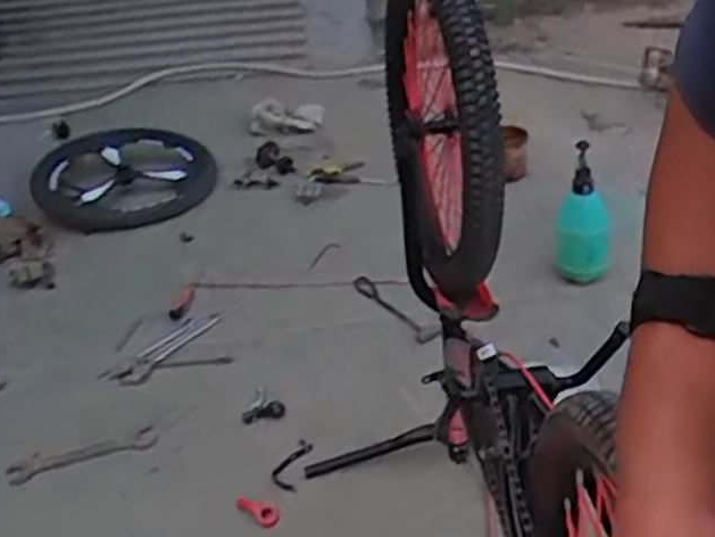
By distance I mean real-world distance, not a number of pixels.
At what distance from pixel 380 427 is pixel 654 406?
1281 millimetres

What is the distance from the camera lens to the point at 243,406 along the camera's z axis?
164.6 cm

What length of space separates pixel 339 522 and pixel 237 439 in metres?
0.27

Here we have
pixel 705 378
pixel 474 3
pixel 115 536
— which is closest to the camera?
pixel 705 378

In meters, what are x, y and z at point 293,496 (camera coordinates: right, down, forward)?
(-0.110, 0.394, 1.475)

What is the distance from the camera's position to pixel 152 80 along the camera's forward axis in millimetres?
2714

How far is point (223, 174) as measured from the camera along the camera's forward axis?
85.27 inches

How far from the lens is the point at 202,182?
214.4cm

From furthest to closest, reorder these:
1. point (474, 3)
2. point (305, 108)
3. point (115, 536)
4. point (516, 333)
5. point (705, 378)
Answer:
point (305, 108)
point (516, 333)
point (115, 536)
point (474, 3)
point (705, 378)

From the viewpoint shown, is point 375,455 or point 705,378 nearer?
point 705,378

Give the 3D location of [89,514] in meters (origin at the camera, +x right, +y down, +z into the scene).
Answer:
(-0.455, 0.418, 1.453)

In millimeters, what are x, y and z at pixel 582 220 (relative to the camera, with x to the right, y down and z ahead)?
(475, -102, 1786)

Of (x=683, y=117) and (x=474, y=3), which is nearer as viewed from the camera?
(x=683, y=117)

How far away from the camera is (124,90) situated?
2659 mm

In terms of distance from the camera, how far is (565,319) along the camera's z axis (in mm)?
1771

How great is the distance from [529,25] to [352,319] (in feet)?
4.63

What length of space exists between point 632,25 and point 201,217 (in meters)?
1.56

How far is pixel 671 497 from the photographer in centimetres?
34.5

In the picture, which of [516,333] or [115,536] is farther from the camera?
[516,333]

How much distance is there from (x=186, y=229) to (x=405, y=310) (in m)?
0.62

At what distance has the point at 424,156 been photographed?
120.5 cm

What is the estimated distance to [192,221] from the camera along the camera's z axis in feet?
6.91
